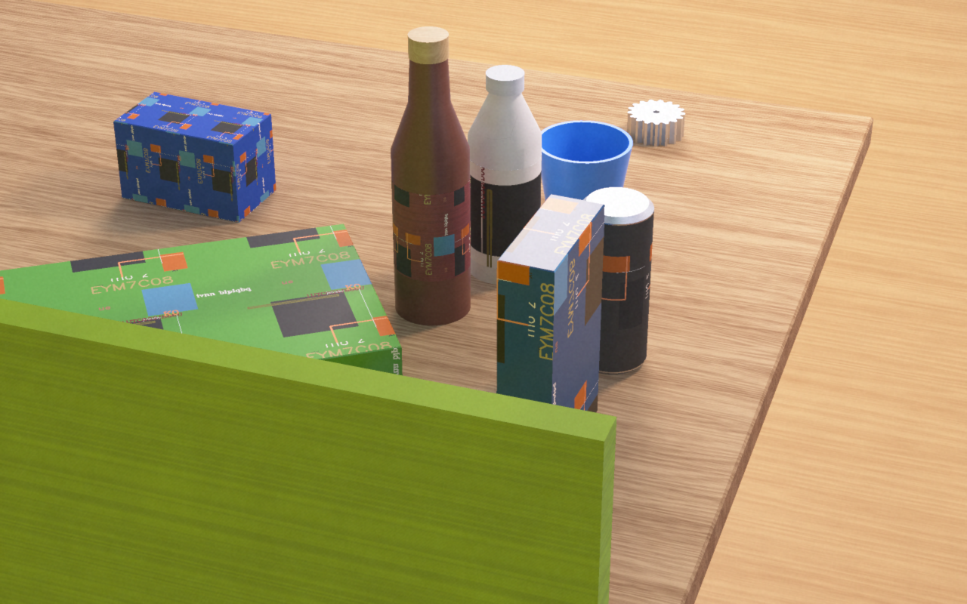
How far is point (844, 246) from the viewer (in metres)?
2.835

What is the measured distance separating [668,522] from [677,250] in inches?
14.57

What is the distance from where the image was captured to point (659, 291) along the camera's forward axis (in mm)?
1490

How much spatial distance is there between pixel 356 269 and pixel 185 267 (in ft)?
0.428

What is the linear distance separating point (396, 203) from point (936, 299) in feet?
4.864

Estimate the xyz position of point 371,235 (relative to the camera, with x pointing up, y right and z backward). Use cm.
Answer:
(5.7, -9.5, -157.2)

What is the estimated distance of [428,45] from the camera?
1.342 meters

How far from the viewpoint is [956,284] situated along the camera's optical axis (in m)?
2.737

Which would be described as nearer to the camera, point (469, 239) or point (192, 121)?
point (469, 239)

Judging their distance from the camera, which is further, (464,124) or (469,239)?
(464,124)

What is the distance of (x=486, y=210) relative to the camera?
146.9 cm

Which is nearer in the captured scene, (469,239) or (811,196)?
(469,239)

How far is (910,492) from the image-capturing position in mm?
2300

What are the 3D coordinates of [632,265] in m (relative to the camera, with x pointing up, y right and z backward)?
(0.026, 0.107, -1.336)

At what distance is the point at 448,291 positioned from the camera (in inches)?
56.45

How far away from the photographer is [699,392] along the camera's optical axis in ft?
4.482

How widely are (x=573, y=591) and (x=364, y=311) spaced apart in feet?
1.768
